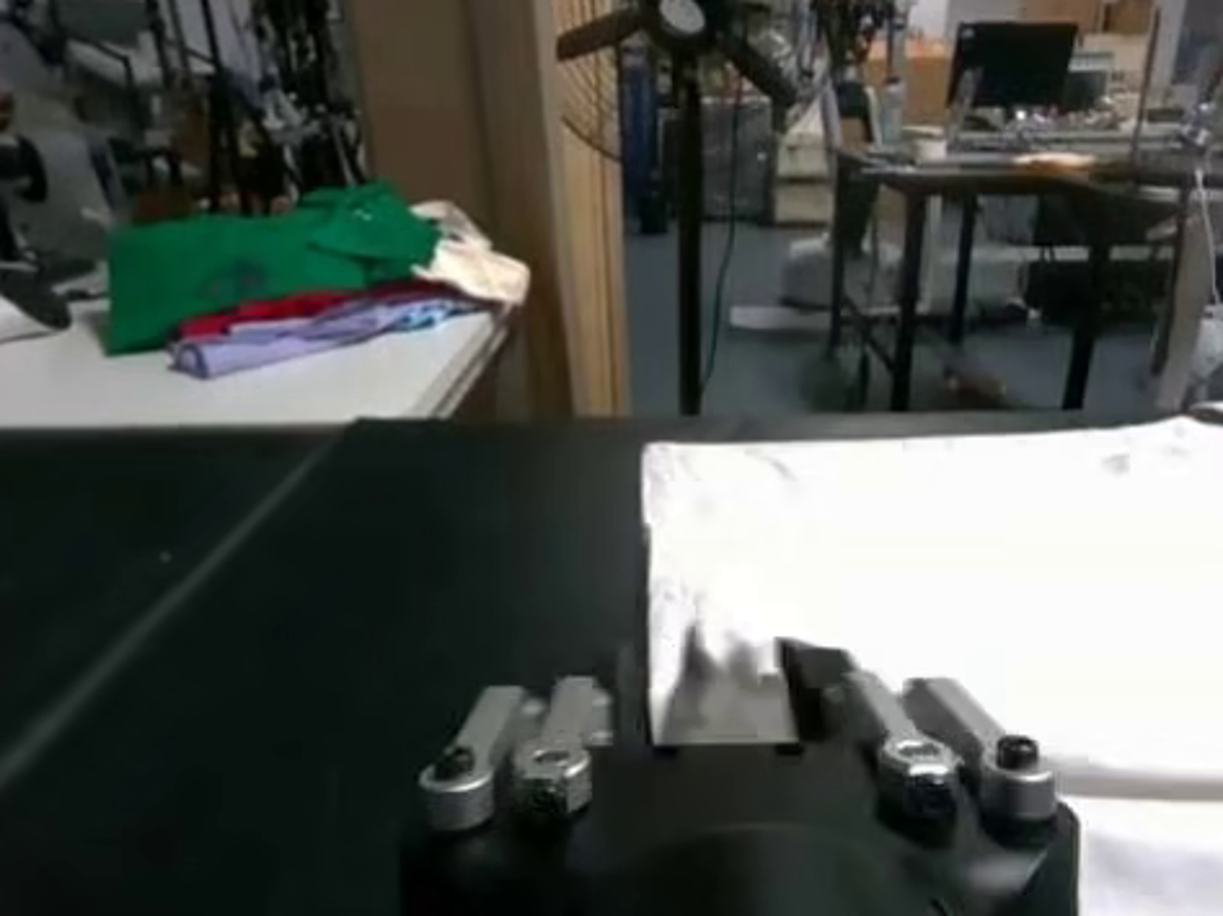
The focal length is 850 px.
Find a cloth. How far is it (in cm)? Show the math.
Pixel: (195, 267)
Edge pixels: (111, 293), (438, 228)
Apparent size = √((438 − 111)² + (293 − 228)²) = 333 px
Real size ≈ 28.7 cm
Distance from the camera = focal length × real size ÷ apparent size = 850 × 28.7 ÷ 333 = 73.3 cm
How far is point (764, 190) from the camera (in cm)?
613.3
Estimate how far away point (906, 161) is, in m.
2.269
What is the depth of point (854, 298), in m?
3.658
